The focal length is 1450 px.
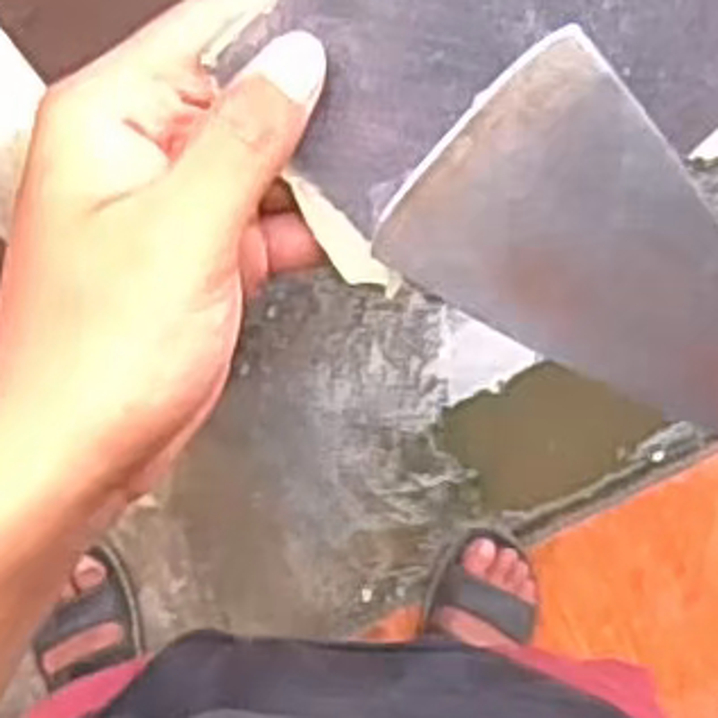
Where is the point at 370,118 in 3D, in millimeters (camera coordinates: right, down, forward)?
(3, -60, 366)

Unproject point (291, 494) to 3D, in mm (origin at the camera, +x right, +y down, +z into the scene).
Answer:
(-72, 144, 1534)

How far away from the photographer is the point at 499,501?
5.040 ft

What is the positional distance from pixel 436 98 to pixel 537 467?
1.196 meters

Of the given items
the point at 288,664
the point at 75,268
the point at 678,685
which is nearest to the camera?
the point at 75,268

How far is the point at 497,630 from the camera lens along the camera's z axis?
4.828 feet

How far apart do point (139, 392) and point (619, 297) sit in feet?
0.385

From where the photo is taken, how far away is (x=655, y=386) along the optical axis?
0.361m

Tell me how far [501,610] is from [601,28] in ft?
3.849

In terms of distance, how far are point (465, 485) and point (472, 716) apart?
1.040 meters

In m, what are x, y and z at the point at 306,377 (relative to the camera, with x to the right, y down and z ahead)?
(-0.055, 0.020, 1.529)

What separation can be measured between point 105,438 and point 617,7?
161mm

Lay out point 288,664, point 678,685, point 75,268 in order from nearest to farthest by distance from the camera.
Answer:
point 75,268, point 288,664, point 678,685

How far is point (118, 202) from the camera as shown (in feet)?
1.094

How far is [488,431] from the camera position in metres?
1.528

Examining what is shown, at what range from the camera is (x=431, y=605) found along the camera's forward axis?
4.939ft

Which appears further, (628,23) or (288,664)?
(288,664)

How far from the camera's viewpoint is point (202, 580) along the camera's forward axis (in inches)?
59.82

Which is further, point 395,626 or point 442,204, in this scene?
point 395,626

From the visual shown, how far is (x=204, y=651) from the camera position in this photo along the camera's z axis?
574 millimetres

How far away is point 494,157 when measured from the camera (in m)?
0.343

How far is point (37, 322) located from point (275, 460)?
1.201 m

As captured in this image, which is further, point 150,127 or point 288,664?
point 288,664
